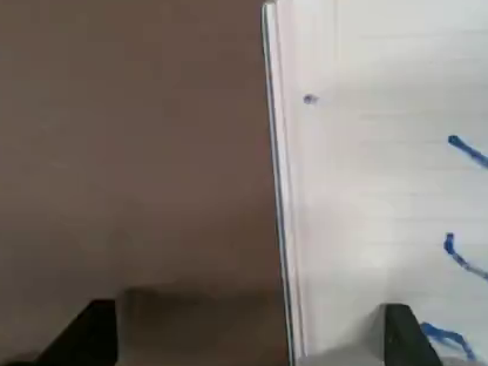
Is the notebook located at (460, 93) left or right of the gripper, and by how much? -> Right by 0.063 metres
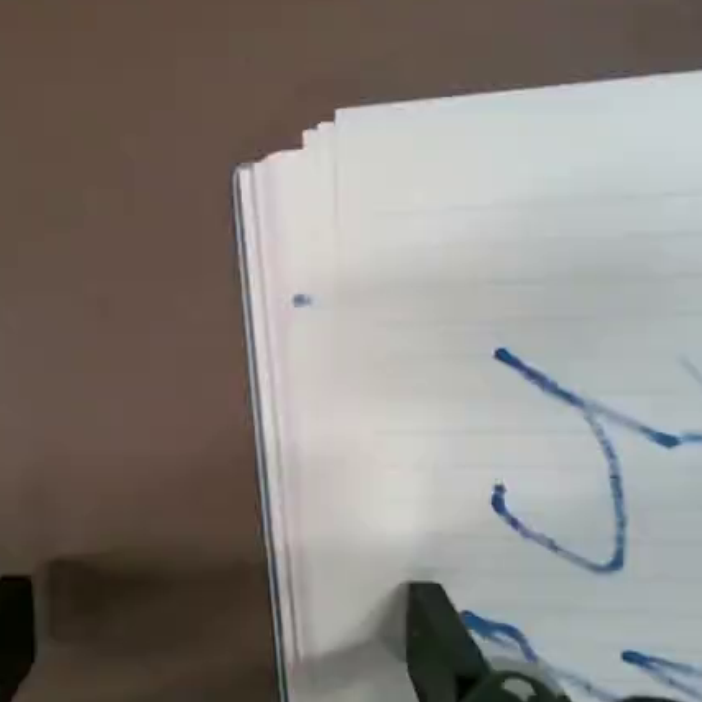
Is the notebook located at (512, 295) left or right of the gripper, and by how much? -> Right by 0.063 metres
